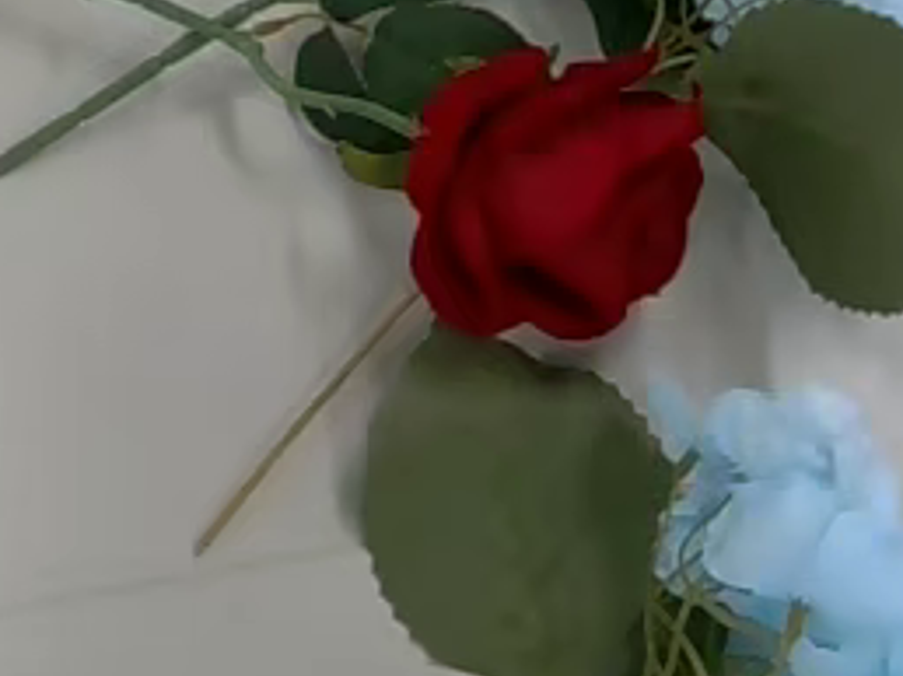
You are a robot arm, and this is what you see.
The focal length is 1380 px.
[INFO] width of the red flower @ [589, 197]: 7.8cm.
